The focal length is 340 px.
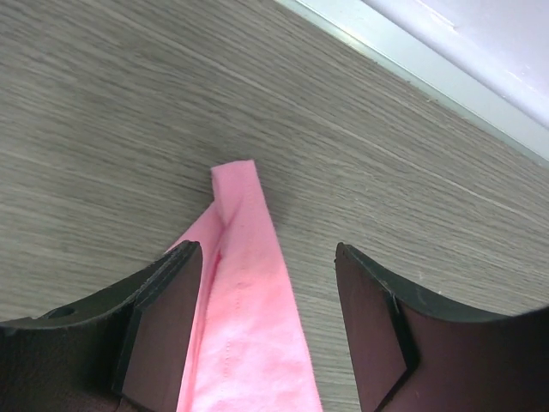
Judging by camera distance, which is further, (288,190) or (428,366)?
(288,190)

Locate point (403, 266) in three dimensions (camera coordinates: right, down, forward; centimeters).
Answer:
(8.1, 3.7, 21.1)

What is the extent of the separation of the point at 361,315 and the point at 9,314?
0.484ft

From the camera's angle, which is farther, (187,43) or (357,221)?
(357,221)

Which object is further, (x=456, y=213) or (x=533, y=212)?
(x=533, y=212)

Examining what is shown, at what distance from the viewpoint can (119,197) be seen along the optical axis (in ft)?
0.502

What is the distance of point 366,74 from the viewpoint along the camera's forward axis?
18.6 centimetres

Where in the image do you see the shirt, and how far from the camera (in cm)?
[250, 258], 17.2 cm

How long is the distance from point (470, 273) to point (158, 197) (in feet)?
0.688

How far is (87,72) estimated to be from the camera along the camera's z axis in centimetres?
14.3

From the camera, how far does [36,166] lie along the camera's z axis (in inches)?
5.54

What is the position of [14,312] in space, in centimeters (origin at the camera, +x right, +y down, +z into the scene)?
(-11.3, 4.6, 14.5)

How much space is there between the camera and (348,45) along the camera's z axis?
18.1 cm

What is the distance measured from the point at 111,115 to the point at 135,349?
11.0 cm

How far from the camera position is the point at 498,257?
0.782ft

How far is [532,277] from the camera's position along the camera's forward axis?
0.830 ft

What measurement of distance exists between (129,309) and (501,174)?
248 millimetres

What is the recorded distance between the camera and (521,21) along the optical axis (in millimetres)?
171
